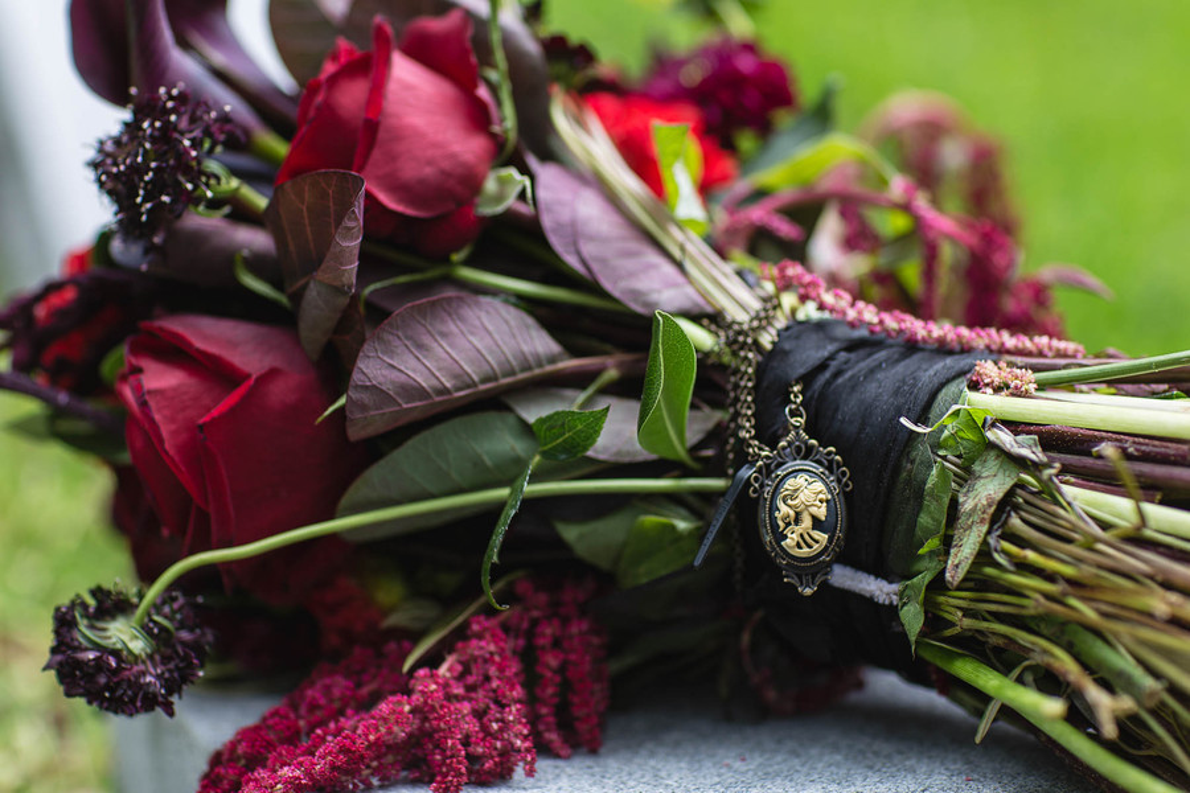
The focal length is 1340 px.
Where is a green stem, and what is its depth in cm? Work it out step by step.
Location: (407, 514)
Edges: (148, 588), (730, 483)
Span in pixels = √((730 − 148)² + (588 − 483)²) = 591 px
Physical span ≈ 13.7 cm
Depth = focal length × physical span ÷ span in pixels = 1340 × 13.7 ÷ 591 = 31.1 cm
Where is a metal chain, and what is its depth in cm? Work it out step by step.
Location: (745, 383)
Edges: (733, 473), (749, 317)
Span in pixels = √((749 − 733)² + (473 − 317)²) = 157 px
Physical span ≈ 3.7 cm
Depth = focal length × physical span ÷ span in pixels = 1340 × 3.7 ÷ 157 = 31.6 cm
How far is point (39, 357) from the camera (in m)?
0.379
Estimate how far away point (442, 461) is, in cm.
31.4
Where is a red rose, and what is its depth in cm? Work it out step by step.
Location: (238, 446)
Edges: (169, 319), (312, 586)
Span in pixels = √((312 − 169)² + (586 − 319)²) = 303 px
Physical span ≈ 7.2 cm
Depth = focal length × physical span ÷ span in pixels = 1340 × 7.2 ÷ 303 = 31.8 cm
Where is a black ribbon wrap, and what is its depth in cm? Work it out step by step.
Location: (875, 465)
Edges: (831, 661), (860, 328)
Span in pixels = √((860 − 831)² + (661 − 328)²) = 334 px
Physical span ≈ 7.6 cm
Depth = focal length × physical span ÷ span in pixels = 1340 × 7.6 ÷ 334 = 30.5 cm
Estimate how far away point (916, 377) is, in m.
0.294
